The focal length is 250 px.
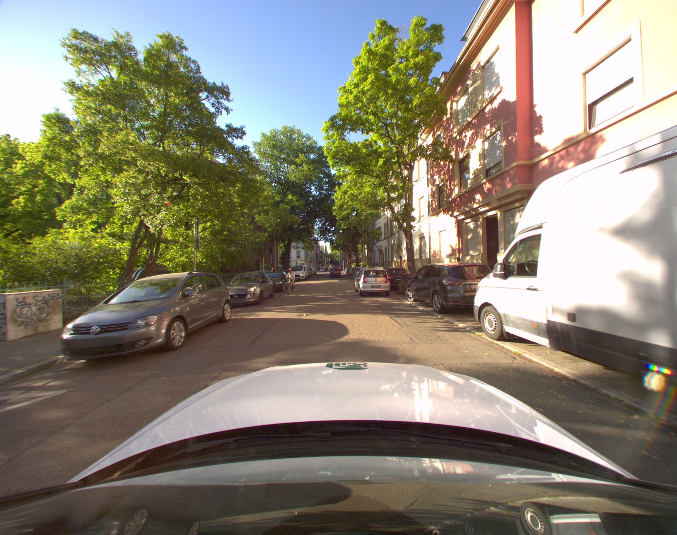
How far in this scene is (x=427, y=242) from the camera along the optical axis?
19143 mm

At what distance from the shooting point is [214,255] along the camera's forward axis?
17.7 metres

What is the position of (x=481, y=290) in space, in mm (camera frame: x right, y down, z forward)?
(3092, 530, 5651)

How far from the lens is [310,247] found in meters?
66.5

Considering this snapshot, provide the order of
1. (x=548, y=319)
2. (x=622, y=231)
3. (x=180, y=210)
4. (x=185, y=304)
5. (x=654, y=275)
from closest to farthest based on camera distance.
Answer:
(x=654, y=275), (x=622, y=231), (x=548, y=319), (x=185, y=304), (x=180, y=210)

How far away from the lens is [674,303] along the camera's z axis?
7.86 ft

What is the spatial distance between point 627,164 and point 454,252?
12851mm

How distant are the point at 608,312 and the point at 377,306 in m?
7.12

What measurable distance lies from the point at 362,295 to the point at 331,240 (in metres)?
44.7

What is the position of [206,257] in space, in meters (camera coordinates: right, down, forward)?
(-8.79, -0.52, 16.34)

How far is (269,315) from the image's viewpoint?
842 cm

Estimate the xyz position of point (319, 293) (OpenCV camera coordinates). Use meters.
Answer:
(-1.38, 1.59, 14.68)

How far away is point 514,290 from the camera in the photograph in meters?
4.59

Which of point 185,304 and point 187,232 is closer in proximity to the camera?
point 185,304

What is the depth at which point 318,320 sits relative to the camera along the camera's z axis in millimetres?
7390

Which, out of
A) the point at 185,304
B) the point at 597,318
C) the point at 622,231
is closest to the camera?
the point at 622,231

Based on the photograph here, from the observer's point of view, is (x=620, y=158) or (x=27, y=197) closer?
(x=620, y=158)

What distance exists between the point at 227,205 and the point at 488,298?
8.76 metres

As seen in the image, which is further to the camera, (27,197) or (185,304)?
(27,197)

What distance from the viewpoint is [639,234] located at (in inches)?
104

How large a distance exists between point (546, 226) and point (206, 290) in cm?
731

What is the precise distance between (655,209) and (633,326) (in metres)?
1.22

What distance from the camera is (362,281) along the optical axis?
519 inches
